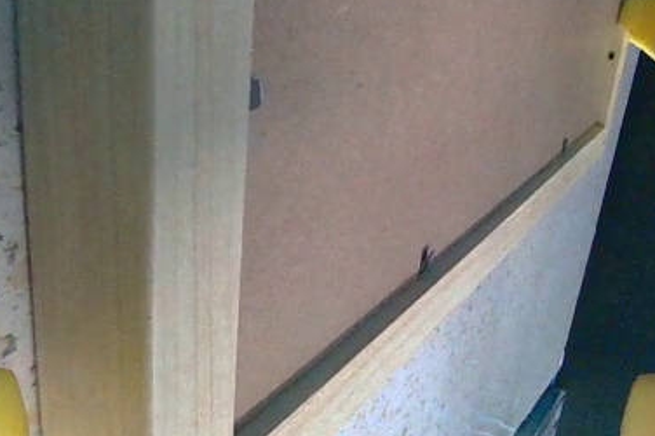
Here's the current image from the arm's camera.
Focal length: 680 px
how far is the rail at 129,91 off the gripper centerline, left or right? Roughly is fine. Left: 2 centimeters
